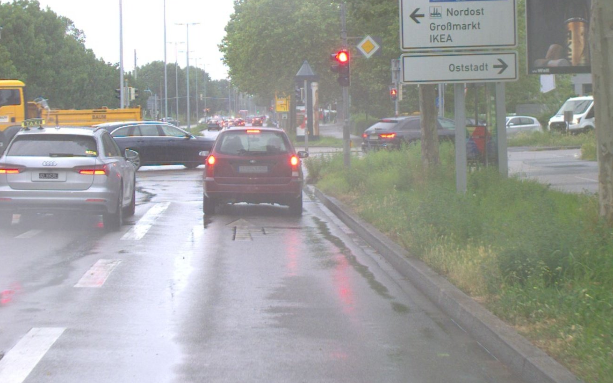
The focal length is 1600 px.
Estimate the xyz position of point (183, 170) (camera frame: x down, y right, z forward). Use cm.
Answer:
(-34, -208, 2701)

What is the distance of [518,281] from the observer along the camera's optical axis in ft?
42.9

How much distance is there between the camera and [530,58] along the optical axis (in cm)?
2674

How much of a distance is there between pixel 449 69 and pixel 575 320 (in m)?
16.4

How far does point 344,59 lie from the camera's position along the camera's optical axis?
88.5ft

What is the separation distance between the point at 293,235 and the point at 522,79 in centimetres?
461

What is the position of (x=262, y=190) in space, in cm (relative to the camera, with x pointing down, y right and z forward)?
(-3, -72, 2617)

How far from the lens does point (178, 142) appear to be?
26.8 m

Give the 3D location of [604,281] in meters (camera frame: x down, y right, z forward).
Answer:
(0.64, 2.14, 11.58)

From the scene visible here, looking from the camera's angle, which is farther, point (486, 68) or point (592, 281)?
point (486, 68)

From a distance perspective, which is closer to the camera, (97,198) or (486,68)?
(97,198)

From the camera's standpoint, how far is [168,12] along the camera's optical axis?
1054 inches

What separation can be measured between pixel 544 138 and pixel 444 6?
2744 mm

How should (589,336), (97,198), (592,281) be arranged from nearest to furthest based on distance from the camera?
(589,336), (592,281), (97,198)

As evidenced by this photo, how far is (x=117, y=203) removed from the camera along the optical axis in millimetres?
22363

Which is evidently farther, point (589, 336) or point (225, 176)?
point (225, 176)

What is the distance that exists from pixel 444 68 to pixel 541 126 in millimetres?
1867

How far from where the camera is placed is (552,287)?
12029mm

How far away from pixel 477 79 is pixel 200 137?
4.73 meters

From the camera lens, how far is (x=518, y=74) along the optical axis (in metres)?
26.8

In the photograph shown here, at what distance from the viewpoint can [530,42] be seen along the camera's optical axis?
87.8 feet

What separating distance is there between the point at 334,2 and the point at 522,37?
3189 millimetres

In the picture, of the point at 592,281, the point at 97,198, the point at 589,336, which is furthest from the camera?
the point at 97,198
